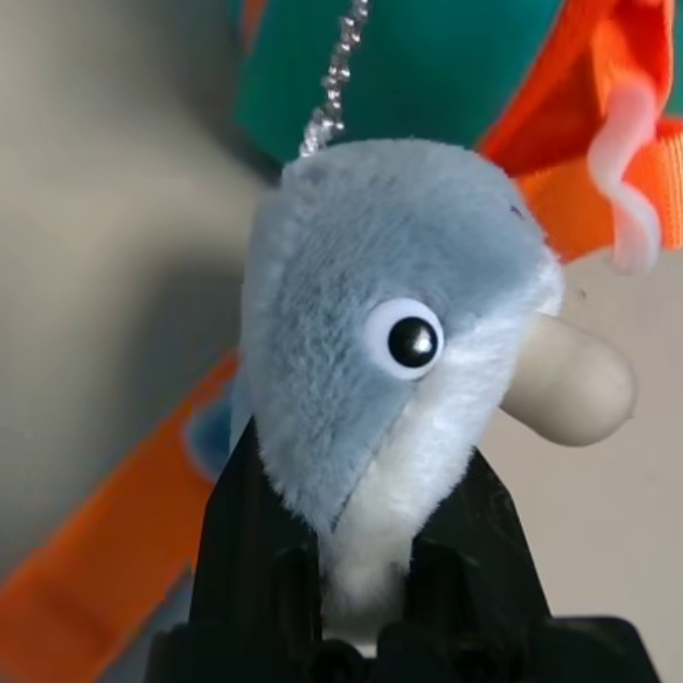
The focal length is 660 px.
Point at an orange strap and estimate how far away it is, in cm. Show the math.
Position in the image: (50, 631)
Edges: (91, 498), (182, 575)
Span in pixels = sqrt((182 - 91)^2 + (575 - 498)^2) = 119 px
True span: about 2.4 cm
Depth = focal length * true span / span in pixels = 660 * 2.4 / 119 = 13.3 cm
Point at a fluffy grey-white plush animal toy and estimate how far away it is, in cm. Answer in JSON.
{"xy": [405, 281], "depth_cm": 7.9}
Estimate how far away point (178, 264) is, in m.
0.160
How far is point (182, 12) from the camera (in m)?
0.181
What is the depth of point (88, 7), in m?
0.169
